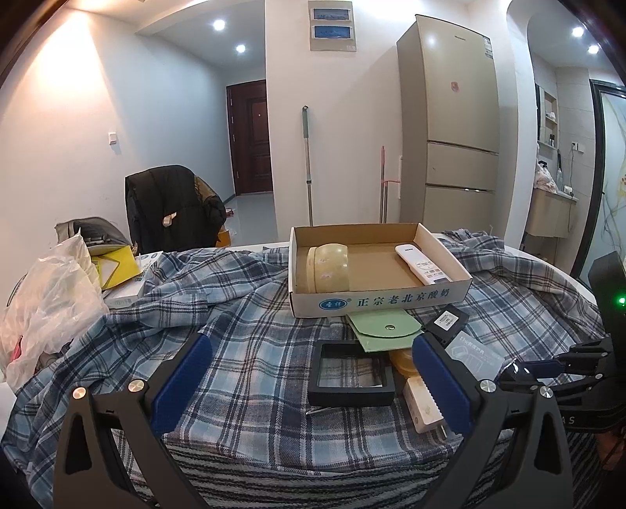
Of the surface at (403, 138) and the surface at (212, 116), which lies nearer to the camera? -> The surface at (403, 138) is nearer the lens.
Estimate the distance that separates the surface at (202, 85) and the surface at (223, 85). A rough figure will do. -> Best guess: 3 ft.
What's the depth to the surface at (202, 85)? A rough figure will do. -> 8 ft from the camera.
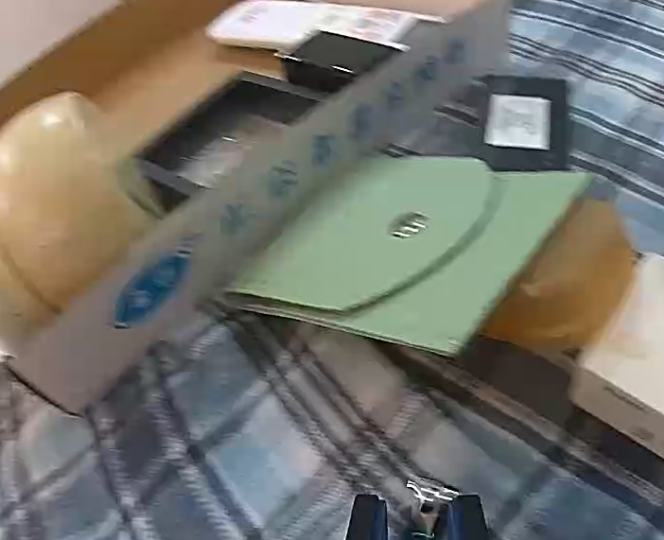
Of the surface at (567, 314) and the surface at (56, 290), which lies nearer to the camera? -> The surface at (567, 314) is nearer the lens.
